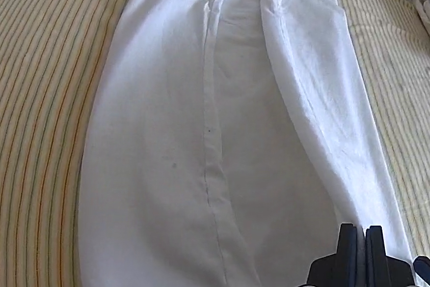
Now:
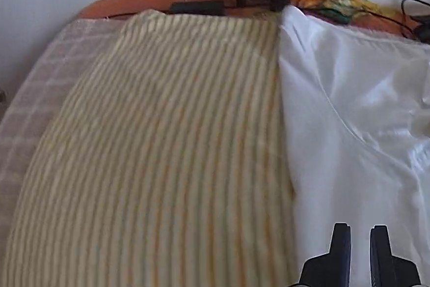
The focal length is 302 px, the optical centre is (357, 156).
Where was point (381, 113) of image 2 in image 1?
out of view
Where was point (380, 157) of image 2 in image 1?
out of view
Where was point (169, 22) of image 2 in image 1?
out of view
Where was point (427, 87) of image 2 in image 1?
out of view
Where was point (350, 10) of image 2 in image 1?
out of view
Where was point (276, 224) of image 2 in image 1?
out of view
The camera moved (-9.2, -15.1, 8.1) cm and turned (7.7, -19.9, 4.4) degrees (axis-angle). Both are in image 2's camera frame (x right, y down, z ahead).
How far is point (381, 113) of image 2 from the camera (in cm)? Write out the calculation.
In image 1: out of view, so can't triangulate
Depth ≈ 24.2 cm
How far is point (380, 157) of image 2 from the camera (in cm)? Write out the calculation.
In image 1: out of view, so can't triangulate
Depth ≈ 21.8 cm
